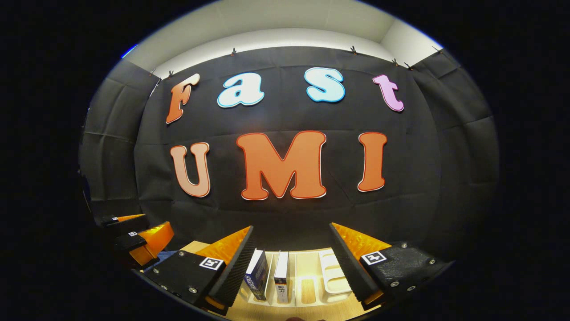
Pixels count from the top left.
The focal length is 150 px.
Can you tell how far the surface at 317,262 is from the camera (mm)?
The depth is 409 millimetres.
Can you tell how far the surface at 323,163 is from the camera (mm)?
The depth is 579 millimetres.
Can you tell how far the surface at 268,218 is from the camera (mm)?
The depth is 617 millimetres.
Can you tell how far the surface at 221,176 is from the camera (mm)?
The depth is 600 millimetres.
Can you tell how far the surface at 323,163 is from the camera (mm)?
The depth is 579 millimetres.
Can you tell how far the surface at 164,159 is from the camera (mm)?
The depth is 619 millimetres.
